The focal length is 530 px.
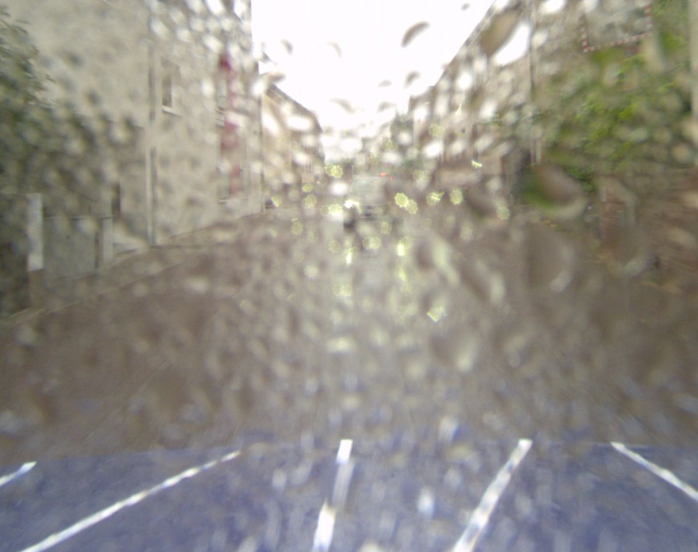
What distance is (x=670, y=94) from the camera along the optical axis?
5.60m

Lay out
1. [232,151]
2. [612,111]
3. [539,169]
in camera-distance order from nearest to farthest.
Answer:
1. [612,111]
2. [539,169]
3. [232,151]

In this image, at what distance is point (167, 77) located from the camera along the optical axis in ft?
42.5

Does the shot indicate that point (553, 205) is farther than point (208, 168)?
No

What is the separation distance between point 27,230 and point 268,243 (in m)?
7.37

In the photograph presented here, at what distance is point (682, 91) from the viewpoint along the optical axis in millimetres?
5283

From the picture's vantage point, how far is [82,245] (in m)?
9.71

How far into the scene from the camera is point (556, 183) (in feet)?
40.7

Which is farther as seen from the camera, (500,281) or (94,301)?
(500,281)

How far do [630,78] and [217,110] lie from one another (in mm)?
13167

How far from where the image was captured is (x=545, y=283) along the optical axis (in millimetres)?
7447

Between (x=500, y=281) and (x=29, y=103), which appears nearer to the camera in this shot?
(x=29, y=103)

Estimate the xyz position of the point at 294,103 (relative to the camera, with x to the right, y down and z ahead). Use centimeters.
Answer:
(-315, -982, 2889)

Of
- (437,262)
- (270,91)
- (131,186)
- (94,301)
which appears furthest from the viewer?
(270,91)

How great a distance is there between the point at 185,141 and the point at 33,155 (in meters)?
9.01

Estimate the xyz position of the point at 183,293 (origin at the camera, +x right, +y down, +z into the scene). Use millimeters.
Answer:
(-2360, 210, 7695)

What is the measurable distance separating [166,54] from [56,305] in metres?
7.37

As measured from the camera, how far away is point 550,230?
13.0m

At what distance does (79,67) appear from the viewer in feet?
28.6

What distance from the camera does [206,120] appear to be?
48.8 ft

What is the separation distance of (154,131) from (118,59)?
6.38 ft

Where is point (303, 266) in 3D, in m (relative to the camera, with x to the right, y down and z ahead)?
(-0.83, -0.23, 9.84)

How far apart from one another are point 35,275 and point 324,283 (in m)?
3.88
